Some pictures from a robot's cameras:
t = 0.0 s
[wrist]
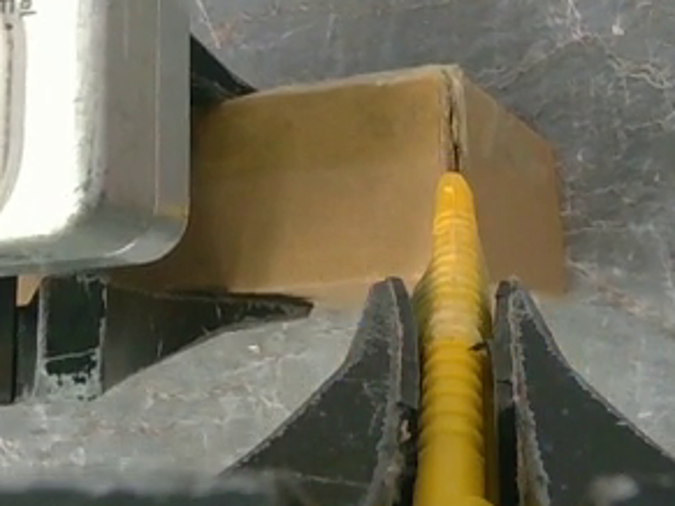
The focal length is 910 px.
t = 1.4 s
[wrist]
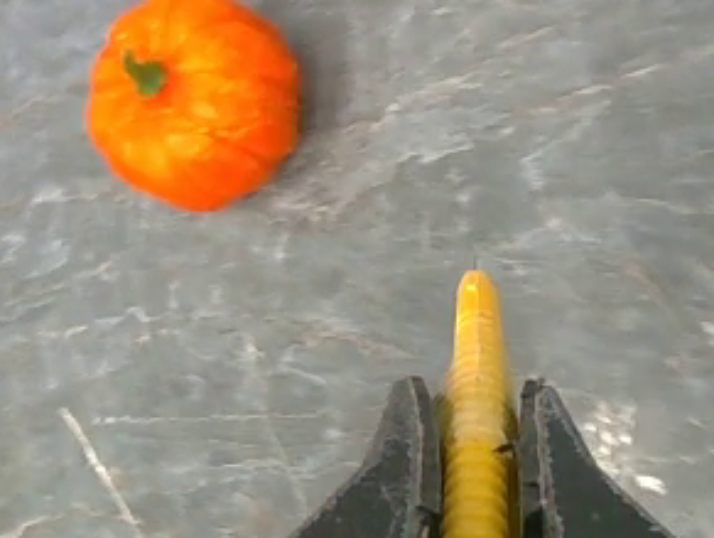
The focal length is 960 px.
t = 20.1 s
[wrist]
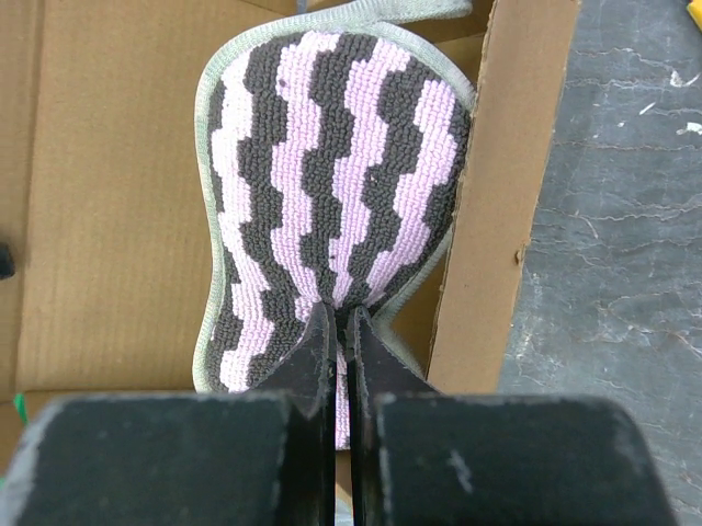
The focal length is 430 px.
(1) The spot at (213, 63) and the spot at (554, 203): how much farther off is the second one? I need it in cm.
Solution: 10.6 centimetres.
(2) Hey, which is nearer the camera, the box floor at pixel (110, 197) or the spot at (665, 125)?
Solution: The box floor at pixel (110, 197).
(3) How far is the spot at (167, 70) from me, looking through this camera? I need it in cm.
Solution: 16.7 centimetres.
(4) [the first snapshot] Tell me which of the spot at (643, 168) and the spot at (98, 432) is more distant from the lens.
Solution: The spot at (98, 432).
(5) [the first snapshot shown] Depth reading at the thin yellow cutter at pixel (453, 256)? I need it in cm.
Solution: 15.2 centimetres.
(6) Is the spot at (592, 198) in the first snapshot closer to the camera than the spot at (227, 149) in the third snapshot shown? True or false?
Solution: False.
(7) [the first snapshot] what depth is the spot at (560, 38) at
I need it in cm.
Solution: 29.3 centimetres.
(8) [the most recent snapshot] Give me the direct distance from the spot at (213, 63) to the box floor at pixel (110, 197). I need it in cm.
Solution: 7.8 centimetres.
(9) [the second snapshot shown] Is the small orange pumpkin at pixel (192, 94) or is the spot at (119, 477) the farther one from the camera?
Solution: The spot at (119, 477).
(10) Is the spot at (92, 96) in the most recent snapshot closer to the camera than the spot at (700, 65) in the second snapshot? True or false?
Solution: True.
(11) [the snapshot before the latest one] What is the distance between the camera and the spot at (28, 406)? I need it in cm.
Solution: 43.8 centimetres.
